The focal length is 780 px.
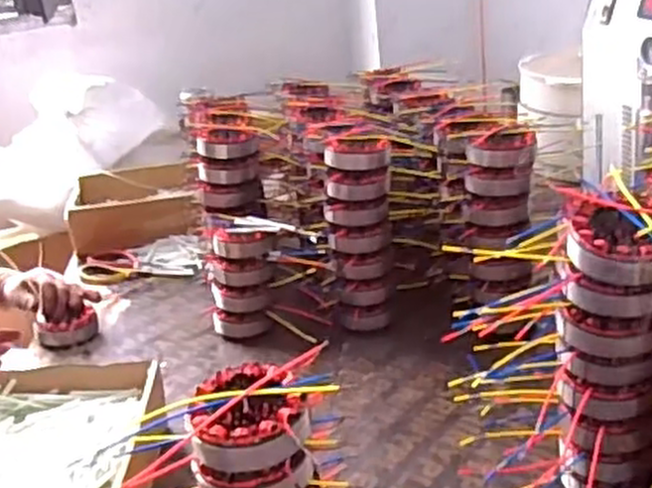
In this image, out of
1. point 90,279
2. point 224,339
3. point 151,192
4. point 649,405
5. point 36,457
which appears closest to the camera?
point 649,405

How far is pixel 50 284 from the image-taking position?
44.16 inches

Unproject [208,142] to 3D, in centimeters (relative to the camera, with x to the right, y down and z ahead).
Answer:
(-16.5, -14.4, 110.7)

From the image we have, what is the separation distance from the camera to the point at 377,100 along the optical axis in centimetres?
126.9

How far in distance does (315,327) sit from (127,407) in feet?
1.05

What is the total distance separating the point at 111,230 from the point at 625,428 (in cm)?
99.7

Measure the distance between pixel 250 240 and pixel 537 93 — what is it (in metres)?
0.68

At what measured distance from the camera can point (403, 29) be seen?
66.76 inches

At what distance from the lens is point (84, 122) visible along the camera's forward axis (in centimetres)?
165.5

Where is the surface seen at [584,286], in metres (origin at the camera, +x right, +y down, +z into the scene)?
(0.205, 0.033, 0.617)

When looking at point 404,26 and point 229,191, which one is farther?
point 404,26

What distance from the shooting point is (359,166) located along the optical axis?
1.01m

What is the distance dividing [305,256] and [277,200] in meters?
0.22

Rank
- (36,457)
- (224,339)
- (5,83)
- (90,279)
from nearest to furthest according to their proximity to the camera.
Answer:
1. (36,457)
2. (224,339)
3. (90,279)
4. (5,83)

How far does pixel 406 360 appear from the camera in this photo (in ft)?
3.30

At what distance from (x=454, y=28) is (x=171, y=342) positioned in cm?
97.1

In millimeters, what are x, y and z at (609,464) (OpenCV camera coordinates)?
(250, 194, 684)

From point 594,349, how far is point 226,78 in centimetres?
169.0

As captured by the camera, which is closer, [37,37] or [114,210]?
[114,210]

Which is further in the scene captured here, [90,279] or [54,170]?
[54,170]

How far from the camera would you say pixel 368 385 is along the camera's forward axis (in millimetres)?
959

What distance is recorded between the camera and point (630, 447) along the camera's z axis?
2.220ft

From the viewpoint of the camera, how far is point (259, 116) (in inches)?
48.99
